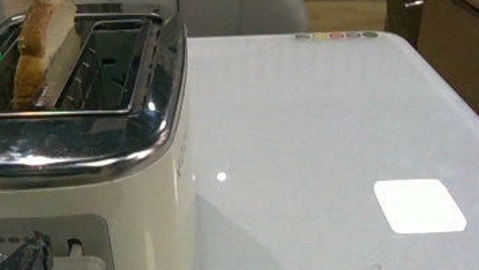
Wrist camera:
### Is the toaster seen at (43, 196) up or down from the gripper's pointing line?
It's down in the gripper's frame.

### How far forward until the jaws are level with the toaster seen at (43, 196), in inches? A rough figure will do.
I'd say 5 in.

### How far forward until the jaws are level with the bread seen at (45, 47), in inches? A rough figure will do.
I'd say 9 in.

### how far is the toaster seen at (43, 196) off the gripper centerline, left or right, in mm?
I'd say 85 mm left.

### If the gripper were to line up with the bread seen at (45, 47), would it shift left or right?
Should be left.

